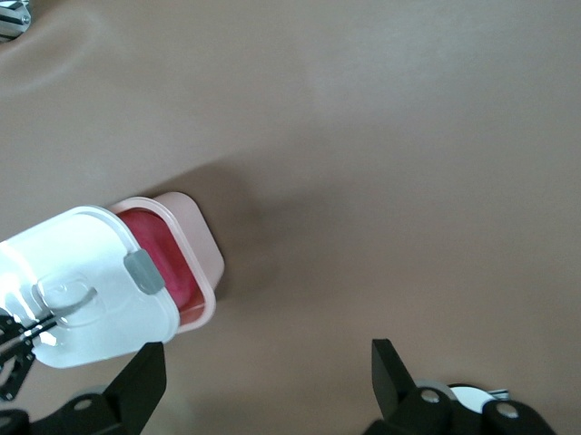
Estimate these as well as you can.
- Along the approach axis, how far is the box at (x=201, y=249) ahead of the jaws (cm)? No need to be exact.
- ~42 centimetres.
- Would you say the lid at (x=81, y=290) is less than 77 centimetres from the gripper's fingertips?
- Yep.
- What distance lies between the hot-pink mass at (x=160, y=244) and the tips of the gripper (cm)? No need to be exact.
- ~40 centimetres.
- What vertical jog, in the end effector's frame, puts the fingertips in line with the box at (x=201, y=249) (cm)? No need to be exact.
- 4 centimetres down.
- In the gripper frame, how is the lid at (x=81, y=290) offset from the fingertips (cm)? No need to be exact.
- 28 centimetres to the left; 8 centimetres down; 32 centimetres forward.
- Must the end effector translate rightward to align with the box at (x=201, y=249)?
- Nope.
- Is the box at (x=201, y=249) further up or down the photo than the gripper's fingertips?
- Up.
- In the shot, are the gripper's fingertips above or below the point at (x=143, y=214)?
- Below.
